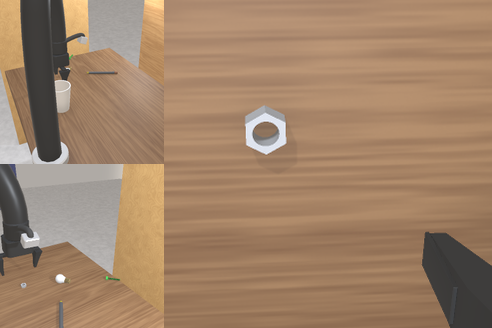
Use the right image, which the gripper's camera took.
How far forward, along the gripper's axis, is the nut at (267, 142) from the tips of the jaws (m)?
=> The nut at (267, 142) is 0.04m ahead.
